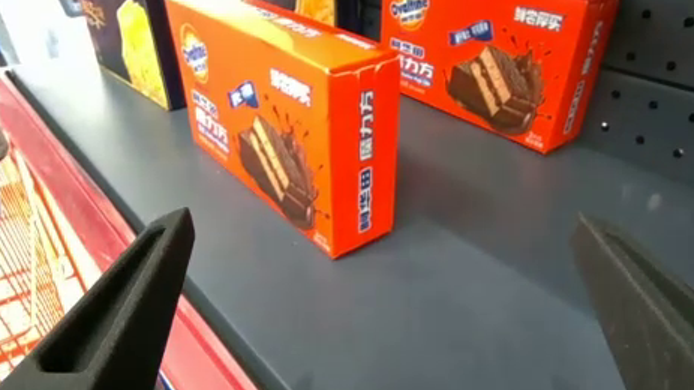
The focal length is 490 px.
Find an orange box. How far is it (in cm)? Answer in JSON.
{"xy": [496, 33], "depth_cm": 33.6}
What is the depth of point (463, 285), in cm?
24.0
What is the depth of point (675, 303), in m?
0.093
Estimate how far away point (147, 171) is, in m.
0.321
